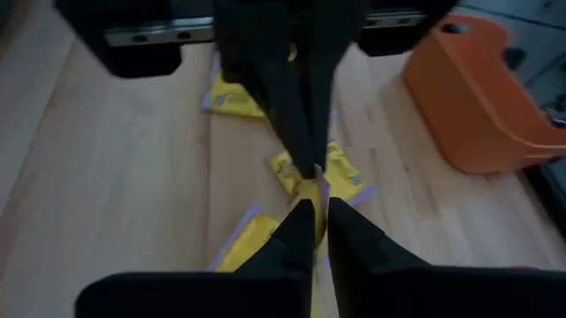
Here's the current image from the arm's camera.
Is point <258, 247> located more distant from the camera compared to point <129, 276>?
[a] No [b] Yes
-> [b] Yes
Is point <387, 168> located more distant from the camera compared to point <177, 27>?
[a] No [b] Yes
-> [b] Yes
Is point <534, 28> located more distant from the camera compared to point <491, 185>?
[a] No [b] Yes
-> [b] Yes
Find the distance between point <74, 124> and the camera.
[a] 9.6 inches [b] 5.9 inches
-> [a] 9.6 inches
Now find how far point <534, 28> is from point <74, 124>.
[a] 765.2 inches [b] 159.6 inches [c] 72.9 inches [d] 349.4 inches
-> [b] 159.6 inches
